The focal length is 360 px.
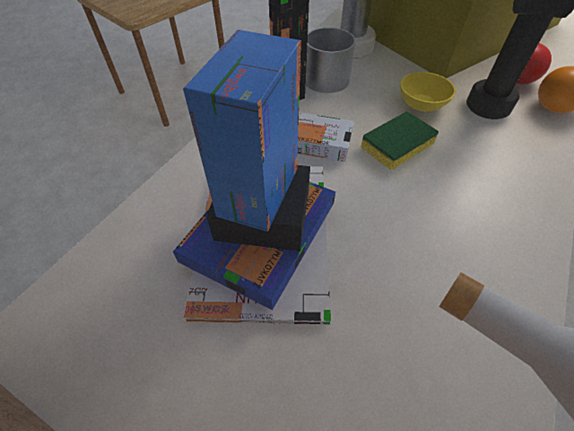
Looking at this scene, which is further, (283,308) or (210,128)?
(283,308)

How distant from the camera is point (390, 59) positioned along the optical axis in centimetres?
73.7

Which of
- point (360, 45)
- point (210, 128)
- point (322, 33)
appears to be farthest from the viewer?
point (360, 45)

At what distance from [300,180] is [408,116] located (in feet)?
0.91

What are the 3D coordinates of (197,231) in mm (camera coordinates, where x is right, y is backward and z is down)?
(-107, -428, 19)

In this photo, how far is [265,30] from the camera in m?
2.21

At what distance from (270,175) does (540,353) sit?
0.23m

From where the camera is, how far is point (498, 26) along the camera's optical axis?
26.70 inches

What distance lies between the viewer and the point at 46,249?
1236 millimetres

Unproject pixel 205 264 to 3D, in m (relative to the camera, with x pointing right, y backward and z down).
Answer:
(-0.091, -0.401, 0.055)

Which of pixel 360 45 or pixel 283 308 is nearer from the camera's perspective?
pixel 283 308

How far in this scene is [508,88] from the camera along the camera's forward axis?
1.913ft

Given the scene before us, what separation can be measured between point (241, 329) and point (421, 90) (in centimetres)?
53.3

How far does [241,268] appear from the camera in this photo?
0.40m

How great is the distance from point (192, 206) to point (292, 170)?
0.569 ft

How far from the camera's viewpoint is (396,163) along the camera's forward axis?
1.759 feet

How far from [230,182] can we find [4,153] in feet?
5.55

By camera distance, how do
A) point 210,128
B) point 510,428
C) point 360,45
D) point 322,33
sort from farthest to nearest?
point 360,45
point 322,33
point 510,428
point 210,128

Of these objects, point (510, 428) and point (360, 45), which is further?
point (360, 45)

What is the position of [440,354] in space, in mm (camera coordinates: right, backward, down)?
(162, -376, 146)

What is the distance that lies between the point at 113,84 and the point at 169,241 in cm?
172.6

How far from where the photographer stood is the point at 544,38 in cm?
79.2

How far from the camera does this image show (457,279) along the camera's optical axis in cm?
24.8
